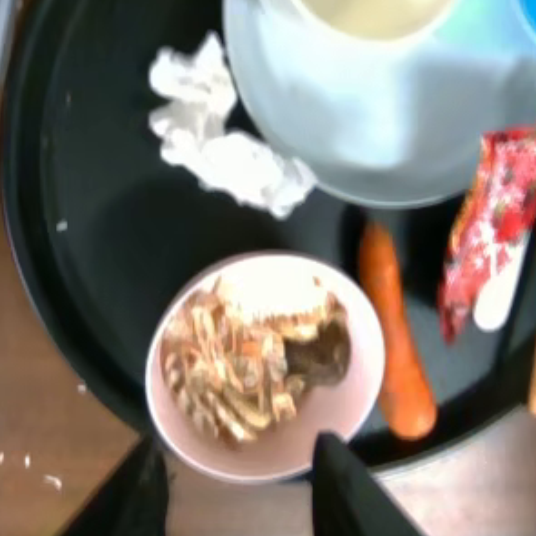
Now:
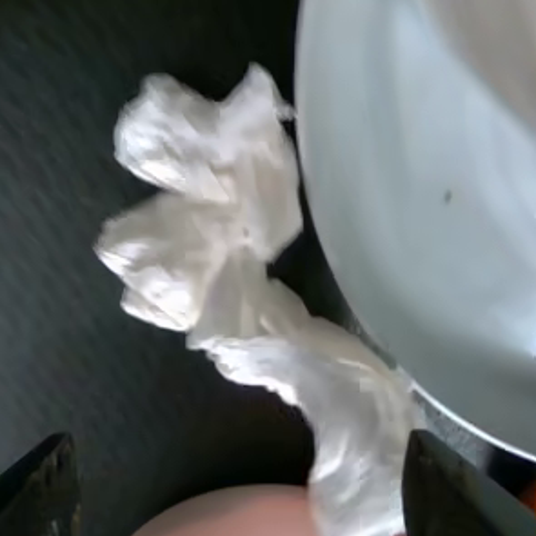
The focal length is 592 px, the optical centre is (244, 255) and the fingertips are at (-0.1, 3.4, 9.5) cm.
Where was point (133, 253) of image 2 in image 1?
[167, 123]
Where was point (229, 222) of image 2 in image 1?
[204, 110]
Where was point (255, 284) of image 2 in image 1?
[220, 131]
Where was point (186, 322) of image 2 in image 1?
[193, 150]
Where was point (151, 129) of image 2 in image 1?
[164, 72]
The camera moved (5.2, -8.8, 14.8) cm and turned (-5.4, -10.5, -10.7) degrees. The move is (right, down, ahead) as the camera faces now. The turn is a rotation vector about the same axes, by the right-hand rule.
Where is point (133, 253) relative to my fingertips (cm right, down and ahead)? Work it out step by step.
Match in image 1: (167, 123)
Lens distortion: small
With the camera's turn undone = (167, 123) rotated by (5.4, 10.5, 10.7) degrees = (307, 62)
Parallax in y = 62 - 253 = -191 px
Pixels from centre = 62 - 255 = -193 px
Depth = (focal length * move down - pixels from centre * move ahead) / parallax = (592 * (-8.8) - (-193) * 14.8) / (-191) = (-5209.6 - (-2856.4)) / (-191) = -2353.2 / (-191) = 12.3 cm
Right of the camera = (x - centre x) * depth / focal length = (133 - 244) * 12.3 / 592 = -2.3 cm
Down from the camera = (y - centre y) * depth / focal length = (253 - 255) * 12.3 / 592 = 0.0 cm
Offset = (right, down, depth) - fingertips = (-2.3, 0.0, 12.3) - (-0.1, 3.4, 9.5) = (-2.2, -3.4, 2.8) cm
Between the fingers? no
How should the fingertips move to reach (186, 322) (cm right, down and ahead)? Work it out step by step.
Match in image 1: (193, 150)
Lens distortion: small
With the camera's turn undone = (193, 150) rotated by (5.4, 10.5, 10.7) degrees = (328, 93)
Parallax in y = 93 - 322 = -229 px
Pixels from centre = 93 - 255 = -162 px
Depth = (focal length * move down - pixels from centre * move ahead) / parallax = (592 * (-8.8) - (-162) * 14.8) / (-229) = (-5209.6 - (-2397.6)) / (-229) = -2812 / (-229) = 12.3 cm
Right of the camera = (x - centre x) * depth / focal length = (186 - 244) * 12.3 / 592 = -1.2 cm
Down from the camera = (y - centre y) * depth / focal length = (322 - 255) * 12.3 / 592 = 1.4 cm
Offset = (right, down, depth) - fingertips = (-1.2, 1.4, 12.3) - (-0.1, 3.4, 9.5) = (-1.1, -2.0, 2.8) cm
Between the fingers? no
